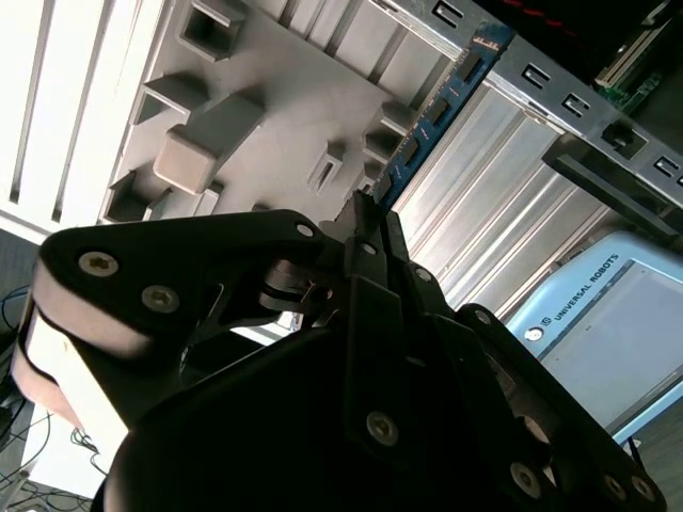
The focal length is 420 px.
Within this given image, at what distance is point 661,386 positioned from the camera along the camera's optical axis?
0.471 m

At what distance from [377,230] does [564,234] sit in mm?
319

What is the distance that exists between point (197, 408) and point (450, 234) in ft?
1.183

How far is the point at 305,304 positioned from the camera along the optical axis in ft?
0.371

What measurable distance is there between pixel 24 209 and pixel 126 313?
433mm

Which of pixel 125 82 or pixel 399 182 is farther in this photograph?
pixel 125 82

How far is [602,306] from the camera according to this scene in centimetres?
39.6

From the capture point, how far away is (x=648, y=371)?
454mm

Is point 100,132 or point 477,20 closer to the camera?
point 477,20

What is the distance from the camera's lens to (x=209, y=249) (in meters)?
0.093

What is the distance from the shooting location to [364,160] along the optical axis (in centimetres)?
35.8

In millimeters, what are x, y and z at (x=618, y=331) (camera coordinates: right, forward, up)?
(277, 416, -78)

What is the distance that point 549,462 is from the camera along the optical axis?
96 millimetres

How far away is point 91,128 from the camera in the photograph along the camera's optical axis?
1.179ft

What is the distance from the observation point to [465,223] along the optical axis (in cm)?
39.2

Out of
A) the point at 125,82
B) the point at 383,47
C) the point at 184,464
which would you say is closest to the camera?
the point at 184,464

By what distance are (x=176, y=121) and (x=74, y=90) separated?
0.088m

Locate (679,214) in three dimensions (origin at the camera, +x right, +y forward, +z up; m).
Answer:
(0.175, 0.215, 0.019)

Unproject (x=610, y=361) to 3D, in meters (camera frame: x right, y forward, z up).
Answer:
(0.284, 0.439, -0.114)

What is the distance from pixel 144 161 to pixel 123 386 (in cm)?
34.2

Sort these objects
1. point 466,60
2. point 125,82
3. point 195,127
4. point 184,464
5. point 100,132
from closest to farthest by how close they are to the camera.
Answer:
point 184,464
point 466,60
point 195,127
point 125,82
point 100,132

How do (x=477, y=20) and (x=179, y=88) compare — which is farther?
(x=179, y=88)

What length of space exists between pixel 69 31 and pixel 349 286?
0.353m
